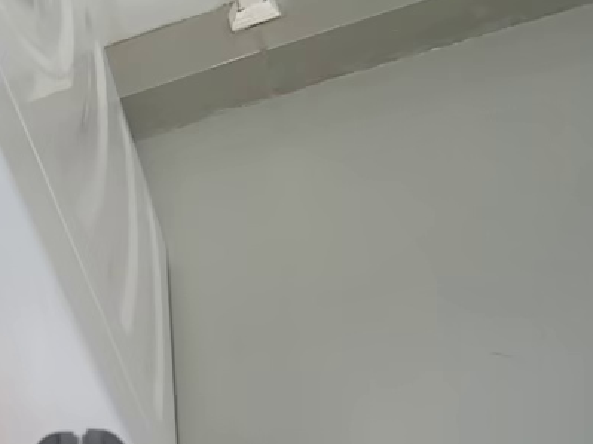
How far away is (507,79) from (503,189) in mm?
241

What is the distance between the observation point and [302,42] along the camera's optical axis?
115.0 cm

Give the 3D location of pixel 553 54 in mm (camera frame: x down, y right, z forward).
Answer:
(-205, 309, 1103)

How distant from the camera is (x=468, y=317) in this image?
0.729 m

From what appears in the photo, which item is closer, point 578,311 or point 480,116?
point 578,311

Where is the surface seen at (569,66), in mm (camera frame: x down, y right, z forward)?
(-183, 317, 1066)

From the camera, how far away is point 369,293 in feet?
2.552

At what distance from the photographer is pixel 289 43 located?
3.766 ft

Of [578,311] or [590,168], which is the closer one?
[578,311]

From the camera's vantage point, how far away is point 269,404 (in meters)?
0.671

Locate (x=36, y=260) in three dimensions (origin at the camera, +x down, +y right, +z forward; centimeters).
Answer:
(1.8, -13.3, 36.9)

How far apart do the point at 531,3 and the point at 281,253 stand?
556mm

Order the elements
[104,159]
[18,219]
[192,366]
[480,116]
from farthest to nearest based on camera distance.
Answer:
[480,116]
[192,366]
[104,159]
[18,219]

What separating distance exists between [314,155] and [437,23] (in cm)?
29.4

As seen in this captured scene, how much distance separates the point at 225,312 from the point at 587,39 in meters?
0.619

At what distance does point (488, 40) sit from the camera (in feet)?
3.852

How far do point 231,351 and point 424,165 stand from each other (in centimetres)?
34.6

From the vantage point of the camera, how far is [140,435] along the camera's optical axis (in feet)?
1.536

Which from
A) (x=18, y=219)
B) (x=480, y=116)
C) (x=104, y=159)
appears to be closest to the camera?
(x=18, y=219)

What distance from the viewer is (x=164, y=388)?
0.619 meters

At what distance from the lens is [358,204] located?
0.908 m

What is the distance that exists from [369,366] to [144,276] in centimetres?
21.7

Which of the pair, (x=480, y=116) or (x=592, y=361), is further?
(x=480, y=116)
